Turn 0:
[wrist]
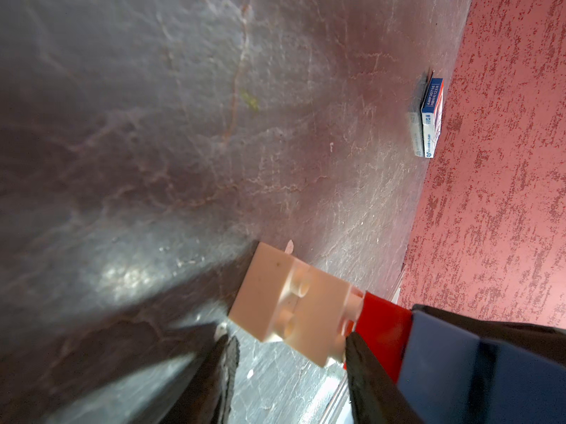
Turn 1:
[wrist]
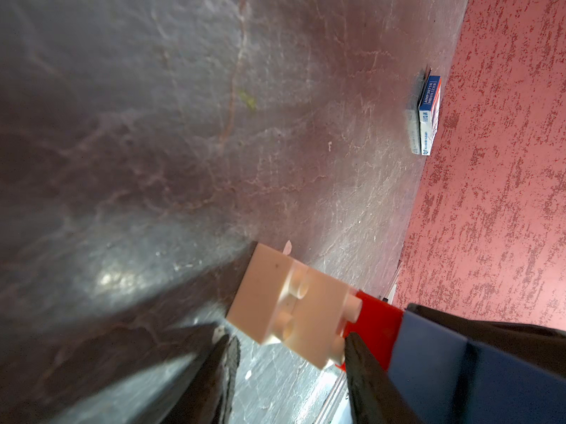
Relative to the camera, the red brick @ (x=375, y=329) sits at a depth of 90 millimeters.
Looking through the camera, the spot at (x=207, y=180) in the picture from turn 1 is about 73 millimeters away.
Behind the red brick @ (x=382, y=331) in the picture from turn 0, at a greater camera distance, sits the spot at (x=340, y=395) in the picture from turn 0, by 255 millimeters.
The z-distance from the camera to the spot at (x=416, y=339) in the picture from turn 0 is 85 millimeters.
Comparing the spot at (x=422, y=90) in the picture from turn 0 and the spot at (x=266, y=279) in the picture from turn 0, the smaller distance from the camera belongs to the spot at (x=266, y=279) in the picture from turn 0.
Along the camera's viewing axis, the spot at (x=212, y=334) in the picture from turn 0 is 93 millimeters out.
